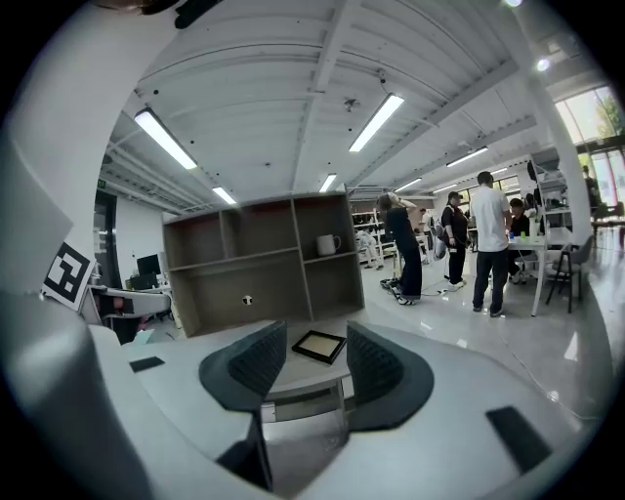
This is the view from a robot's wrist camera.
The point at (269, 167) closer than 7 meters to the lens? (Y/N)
Y

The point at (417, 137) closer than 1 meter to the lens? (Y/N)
N

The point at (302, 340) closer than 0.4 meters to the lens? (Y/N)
N

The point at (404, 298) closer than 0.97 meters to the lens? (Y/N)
N

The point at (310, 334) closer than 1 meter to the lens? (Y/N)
Y

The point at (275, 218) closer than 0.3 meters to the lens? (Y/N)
N

